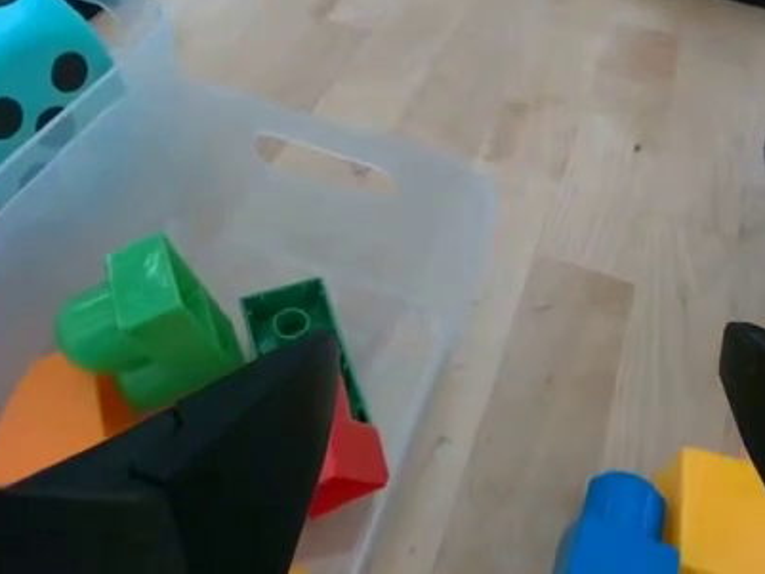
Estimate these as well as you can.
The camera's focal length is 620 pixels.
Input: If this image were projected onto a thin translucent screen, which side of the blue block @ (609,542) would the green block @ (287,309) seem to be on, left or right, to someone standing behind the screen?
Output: right
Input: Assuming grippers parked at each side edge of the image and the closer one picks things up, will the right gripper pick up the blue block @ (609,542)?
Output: yes
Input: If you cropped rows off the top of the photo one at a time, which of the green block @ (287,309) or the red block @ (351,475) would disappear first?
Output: the green block
